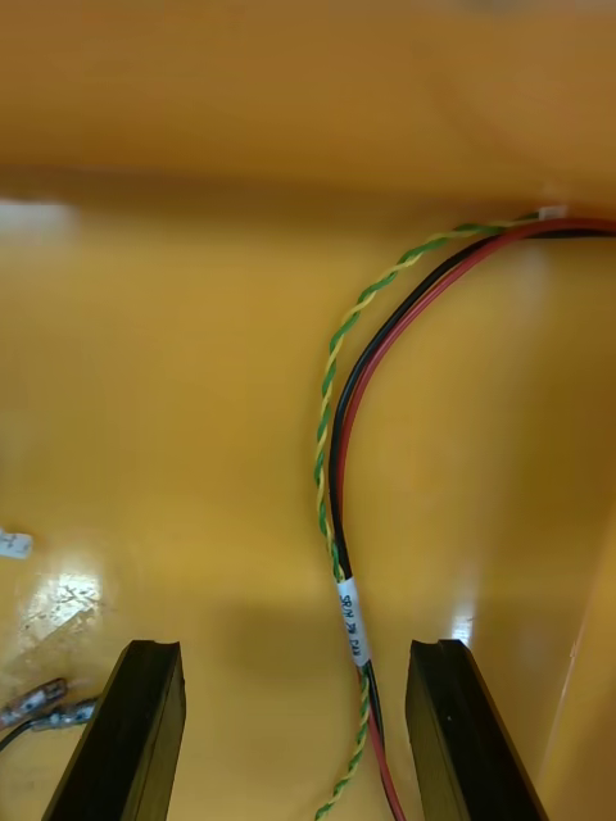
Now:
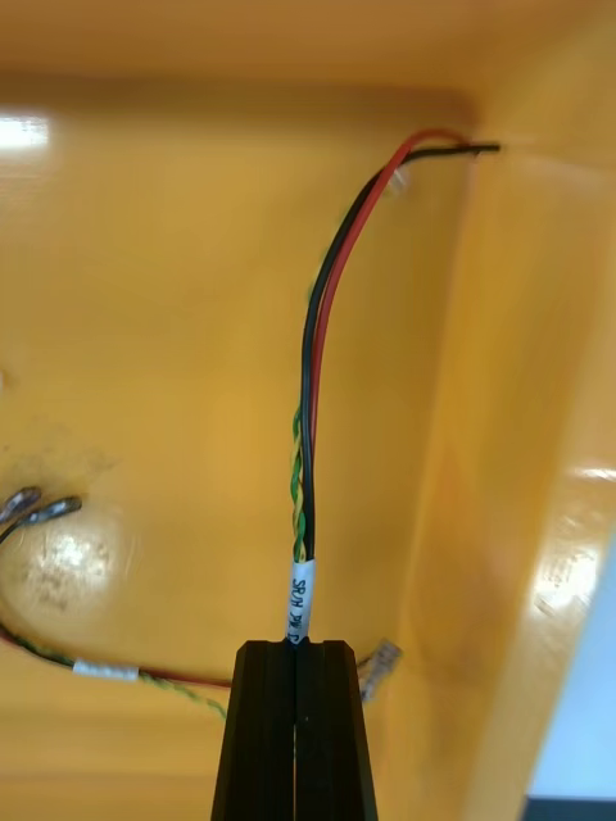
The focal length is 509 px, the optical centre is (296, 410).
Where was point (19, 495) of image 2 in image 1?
[40, 693]
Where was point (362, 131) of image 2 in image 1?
[540, 259]
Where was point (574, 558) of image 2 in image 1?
out of view
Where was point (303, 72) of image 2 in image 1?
[475, 185]
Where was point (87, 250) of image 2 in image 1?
[163, 391]
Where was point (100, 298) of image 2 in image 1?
[173, 450]
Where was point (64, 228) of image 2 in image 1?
[135, 363]
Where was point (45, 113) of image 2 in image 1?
[126, 220]
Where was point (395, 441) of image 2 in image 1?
[538, 635]
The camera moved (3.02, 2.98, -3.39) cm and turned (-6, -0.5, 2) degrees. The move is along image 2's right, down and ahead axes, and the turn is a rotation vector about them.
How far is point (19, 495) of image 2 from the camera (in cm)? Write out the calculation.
Match in image 1: (40, 693)
Lens distortion: small
With the camera's turn undone = (40, 693) rotated by (6, 0.5, -2) degrees = (67, 634)
Disparity in y = 634 - 495 = 139 px
Pixels from centre = 634 - 410 = 224 px
Depth = (focal length * move down - pixels from centre * move ahead) / disparity = (509 * 2.98 - 224 * (-3.39)) / 139 = (1516.82 - (-759.36)) / 139 = 2276.18 / 139 = 16.4 cm
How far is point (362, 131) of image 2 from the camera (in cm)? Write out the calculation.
Match in image 1: (540, 259)
Lens distortion: small
With the camera's turn undone = (540, 259) rotated by (6, 0.5, -2) degrees = (549, 189)
Disparity in x = 549 - 362 = 187 px
Pixels from centre = 549 - 296 = 253 px
Depth = (focal length * move right - pixels from centre * move ahead) / disparity = (509 * 3.02 - 253 * (-3.39)) / 187 = (1537.18 - (-857.67)) / 187 = 2394.85 / 187 = 12.8 cm
